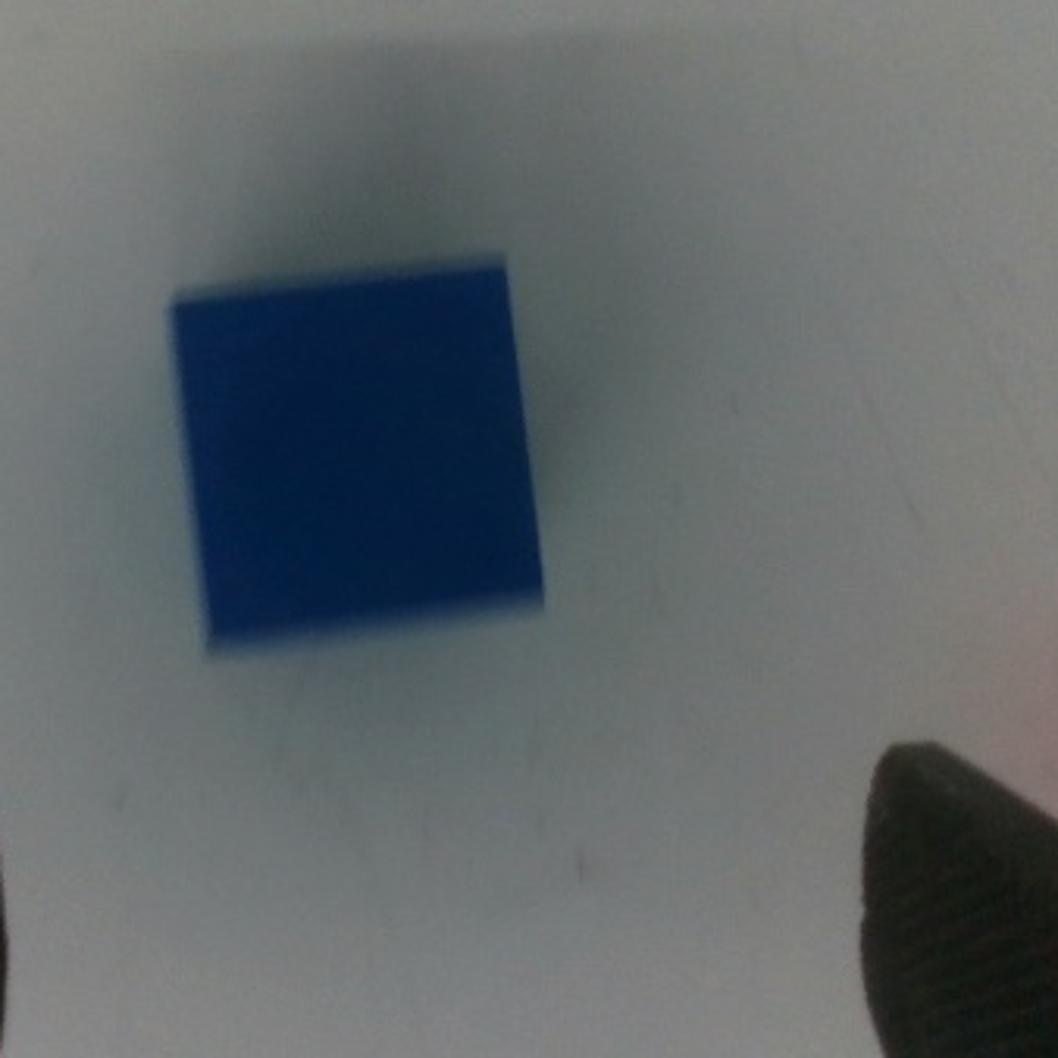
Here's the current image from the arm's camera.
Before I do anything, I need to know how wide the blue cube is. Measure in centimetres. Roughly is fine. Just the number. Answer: 5
